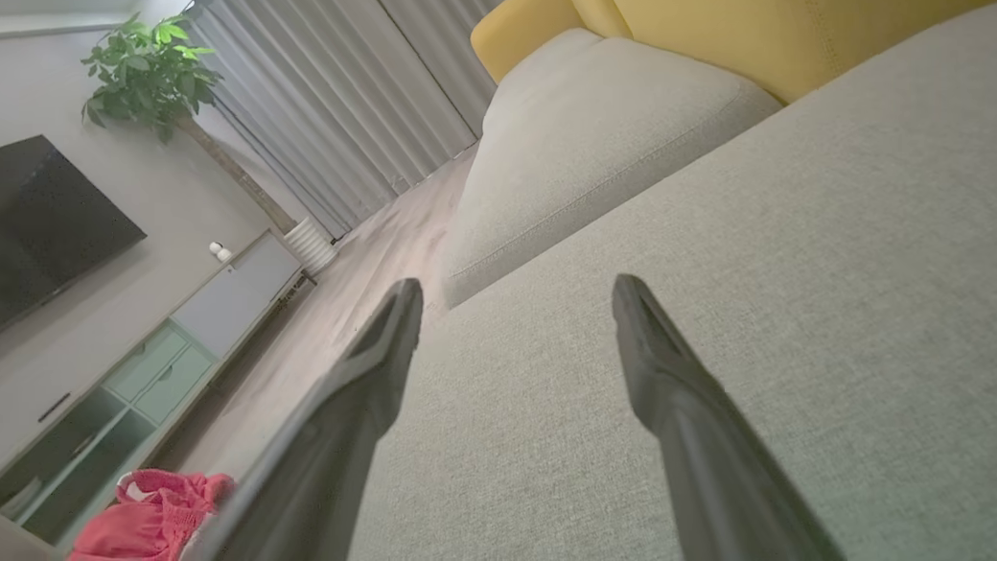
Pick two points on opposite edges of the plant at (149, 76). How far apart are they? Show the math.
Physical span ≈ 73.1 cm
Endpoints: (96, 123), (187, 45)
Span in the image = √((187 − 96)² + (123 − 45)²) = 120 px
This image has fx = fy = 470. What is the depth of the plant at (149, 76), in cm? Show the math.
Distance from the camera = focal length × physical span / span in the image = 470 × 73.1 / 120 = 286.3 cm
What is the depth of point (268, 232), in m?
3.12
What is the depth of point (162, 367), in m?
2.09
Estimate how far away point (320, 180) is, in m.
4.03
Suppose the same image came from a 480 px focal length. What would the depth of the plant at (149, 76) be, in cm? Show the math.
Distance from the camera = focal length × physical span / span in the image = 480 × 73.1 / 120 = 292.4 cm
